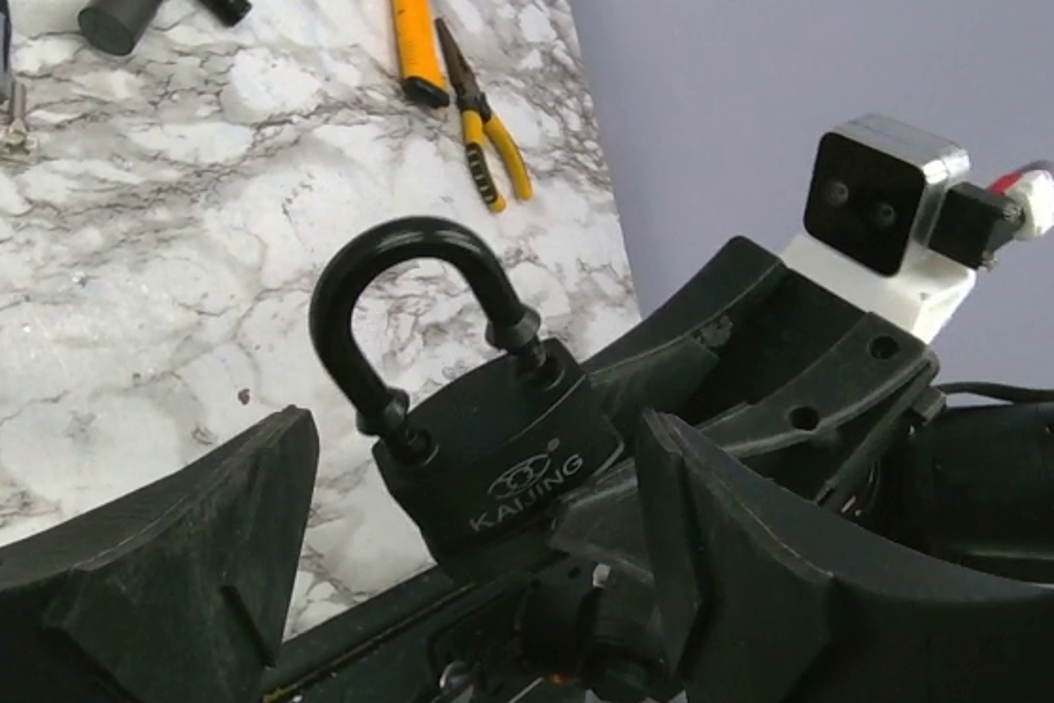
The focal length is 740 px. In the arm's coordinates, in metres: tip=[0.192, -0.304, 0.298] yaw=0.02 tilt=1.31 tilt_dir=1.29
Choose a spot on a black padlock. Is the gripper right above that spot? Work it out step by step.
Black padlock: at (516, 431)
Where the gripper would land: (402, 443)
Offset right in the image ≈ 0.018 m
Offset up in the image ≈ 0.003 m
Image right, in the arm's axes = (cos(yaw), sin(yaw)) = (cos(0.02), sin(0.02)) = (1.000, 0.020)
Image up, in the arm's axes = (-sin(yaw), cos(yaw)) = (-0.020, 1.000)
Move = offset right * image right + offset up * image up = 0.018 * (1.000, 0.020) + 0.003 * (-0.020, 1.000) = (0.018, 0.003) m
New position = tip + move = (0.192, -0.304) + (0.018, 0.003) = (0.210, -0.301) m
Distance to move = sqrt(0.018^2 + 0.003^2) = 0.018 m
Lined up (within 0.02 m)? 0.018 < 0.02, so yes
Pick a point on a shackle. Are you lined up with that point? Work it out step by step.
Shackle: at (408, 239)
Where the gripper would land: (402, 443)
Offset right in the image ≈ -0.023 m
Offset up in the image ≈ 0.032 m
Image right, in the arm's axes = (cos(yaw), sin(yaw)) = (cos(0.02), sin(0.02)) = (1.000, 0.020)
Image up, in the arm's axes = (-sin(yaw), cos(yaw)) = (-0.020, 1.000)
Move = offset right * image right + offset up * image up = -0.023 * (1.000, 0.020) + 0.032 * (-0.020, 1.000) = (-0.024, 0.032) m
New position = tip + move = (0.192, -0.304) + (-0.024, 0.032) = (0.168, -0.272) m
Distance to move = sqrt((-0.024)^2 + 0.032^2) = 0.040 m
Lined up (within 0.02 m)? 0.040 >= 0.02, so no
